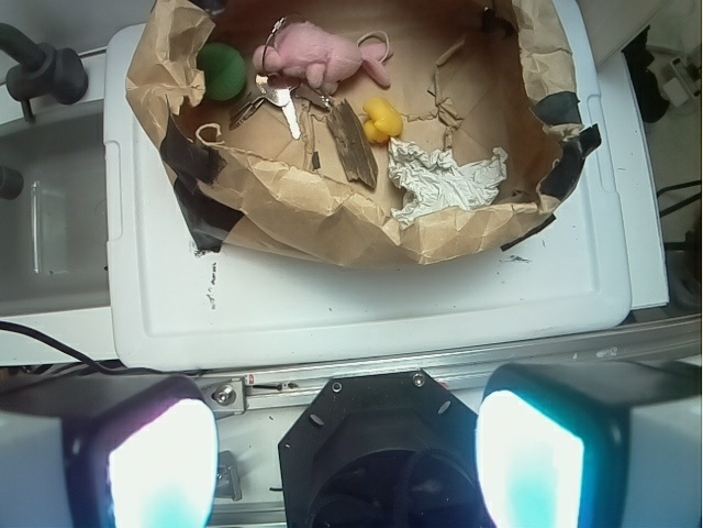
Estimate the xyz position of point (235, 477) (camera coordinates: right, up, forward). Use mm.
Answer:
(-77, -162, 274)

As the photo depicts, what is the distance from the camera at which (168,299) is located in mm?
286

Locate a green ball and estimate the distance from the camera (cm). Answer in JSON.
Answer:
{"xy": [223, 68], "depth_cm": 26.7}

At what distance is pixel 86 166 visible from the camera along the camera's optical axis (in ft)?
0.977

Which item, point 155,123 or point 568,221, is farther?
point 568,221

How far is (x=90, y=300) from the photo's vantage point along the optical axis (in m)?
0.291

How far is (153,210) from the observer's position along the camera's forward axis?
0.953ft

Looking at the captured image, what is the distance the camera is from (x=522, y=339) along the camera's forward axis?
27.9 centimetres

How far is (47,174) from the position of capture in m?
0.299

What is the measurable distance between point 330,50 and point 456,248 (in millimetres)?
177

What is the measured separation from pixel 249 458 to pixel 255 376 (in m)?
0.064

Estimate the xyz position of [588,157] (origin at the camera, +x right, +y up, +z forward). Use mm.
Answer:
(208, 91, 283)

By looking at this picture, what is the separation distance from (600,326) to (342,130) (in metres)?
0.256

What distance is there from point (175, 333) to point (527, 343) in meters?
0.278

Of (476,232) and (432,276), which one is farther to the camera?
(432,276)

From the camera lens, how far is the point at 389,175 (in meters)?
0.284

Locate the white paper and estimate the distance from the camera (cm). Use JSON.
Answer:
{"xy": [444, 183], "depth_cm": 25.3}

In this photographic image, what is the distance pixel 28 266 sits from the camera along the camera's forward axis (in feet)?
0.968
